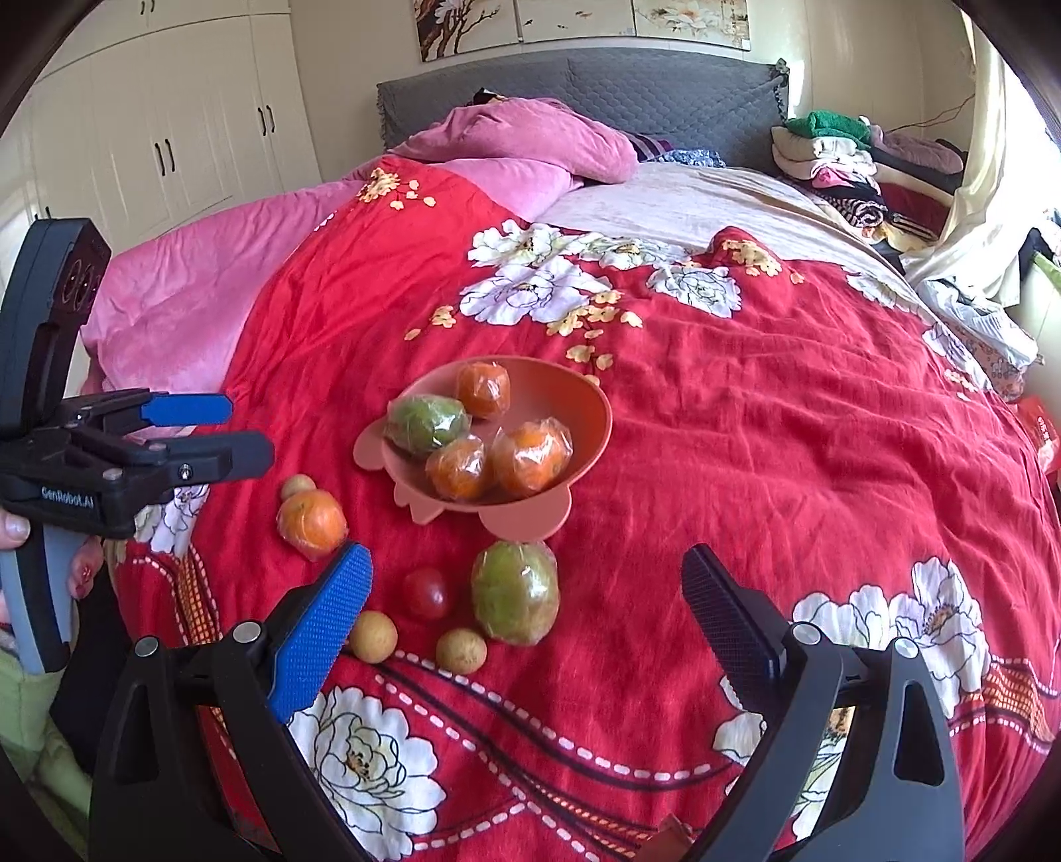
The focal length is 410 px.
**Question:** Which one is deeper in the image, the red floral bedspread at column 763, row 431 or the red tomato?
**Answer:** The red floral bedspread.

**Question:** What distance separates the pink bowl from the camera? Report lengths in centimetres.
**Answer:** About 25.8cm.

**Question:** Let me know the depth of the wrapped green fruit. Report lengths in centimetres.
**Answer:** I'd estimate 16.7cm.

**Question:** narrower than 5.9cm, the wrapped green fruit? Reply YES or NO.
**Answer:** YES.

